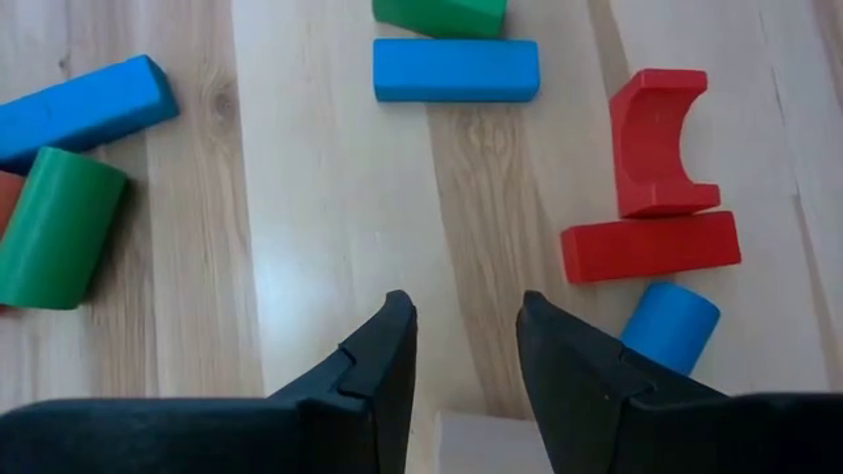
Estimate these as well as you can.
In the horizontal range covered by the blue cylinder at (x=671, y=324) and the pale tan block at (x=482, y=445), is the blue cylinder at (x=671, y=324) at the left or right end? right
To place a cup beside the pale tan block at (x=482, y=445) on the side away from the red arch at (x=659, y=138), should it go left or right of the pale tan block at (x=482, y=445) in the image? left
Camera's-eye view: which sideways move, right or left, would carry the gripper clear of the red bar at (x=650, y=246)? left
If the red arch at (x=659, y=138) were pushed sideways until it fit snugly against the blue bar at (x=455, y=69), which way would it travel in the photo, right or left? left
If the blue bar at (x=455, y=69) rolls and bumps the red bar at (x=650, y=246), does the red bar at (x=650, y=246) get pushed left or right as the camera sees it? right
